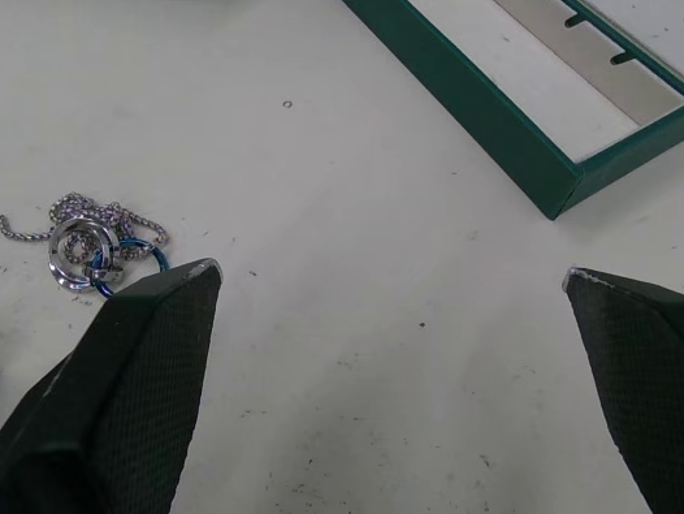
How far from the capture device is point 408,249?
159mm

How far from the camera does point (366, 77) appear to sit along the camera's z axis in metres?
0.198

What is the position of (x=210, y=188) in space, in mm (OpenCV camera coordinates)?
(-44, -23, 169)

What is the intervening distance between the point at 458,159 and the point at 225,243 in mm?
86

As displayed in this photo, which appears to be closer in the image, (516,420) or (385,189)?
(516,420)

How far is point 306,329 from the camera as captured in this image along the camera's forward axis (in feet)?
0.481

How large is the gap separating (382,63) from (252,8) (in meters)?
0.063

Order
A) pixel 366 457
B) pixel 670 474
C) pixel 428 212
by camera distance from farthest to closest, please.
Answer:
pixel 428 212, pixel 366 457, pixel 670 474

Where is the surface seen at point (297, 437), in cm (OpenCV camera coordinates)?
(-1.2, 4.7, 13.3)

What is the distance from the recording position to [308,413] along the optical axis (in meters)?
0.136

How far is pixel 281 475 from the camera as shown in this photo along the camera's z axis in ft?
0.423

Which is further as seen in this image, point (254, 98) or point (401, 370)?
point (254, 98)

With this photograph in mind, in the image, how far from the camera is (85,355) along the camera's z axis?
6.5cm

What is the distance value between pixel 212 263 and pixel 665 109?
0.172 metres

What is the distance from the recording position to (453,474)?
0.425 feet

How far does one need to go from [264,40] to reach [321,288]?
0.377ft

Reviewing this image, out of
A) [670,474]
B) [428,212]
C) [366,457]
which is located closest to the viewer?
[670,474]

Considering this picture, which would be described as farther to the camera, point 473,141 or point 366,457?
point 473,141

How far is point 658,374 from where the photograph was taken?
0.073 metres

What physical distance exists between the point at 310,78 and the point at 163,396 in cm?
15.2

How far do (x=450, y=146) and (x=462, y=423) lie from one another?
9.7 centimetres

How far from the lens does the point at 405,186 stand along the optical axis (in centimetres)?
17.2

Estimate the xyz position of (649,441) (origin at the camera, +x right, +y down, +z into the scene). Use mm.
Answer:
(47, 28, 77)
